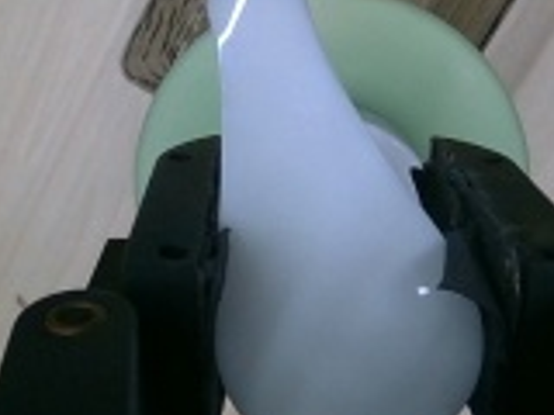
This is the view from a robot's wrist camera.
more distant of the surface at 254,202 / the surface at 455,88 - the surface at 455,88
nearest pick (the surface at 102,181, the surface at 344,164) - the surface at 344,164
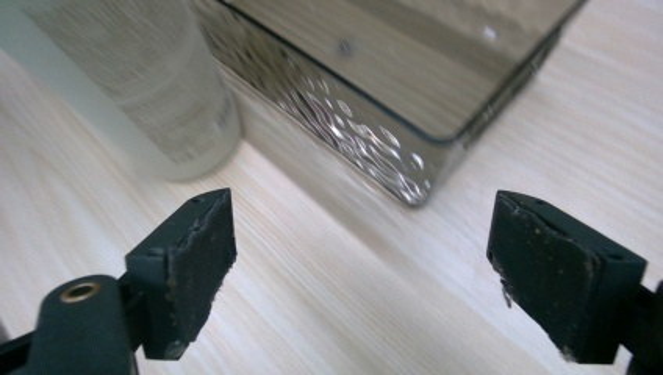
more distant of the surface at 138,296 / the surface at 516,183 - the surface at 516,183
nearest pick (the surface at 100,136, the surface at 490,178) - the surface at 490,178
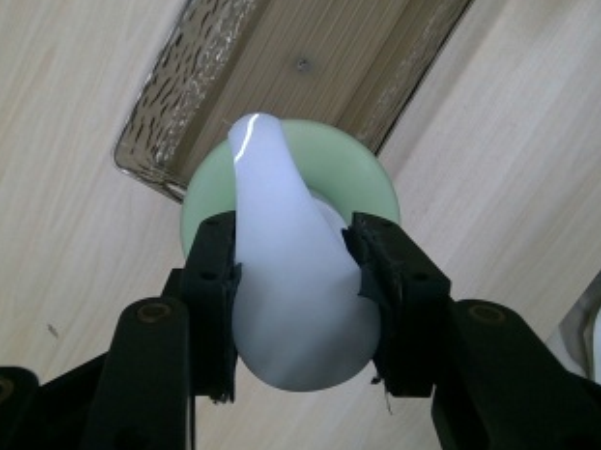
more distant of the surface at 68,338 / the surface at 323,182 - the surface at 68,338
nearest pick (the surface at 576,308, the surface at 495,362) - the surface at 495,362
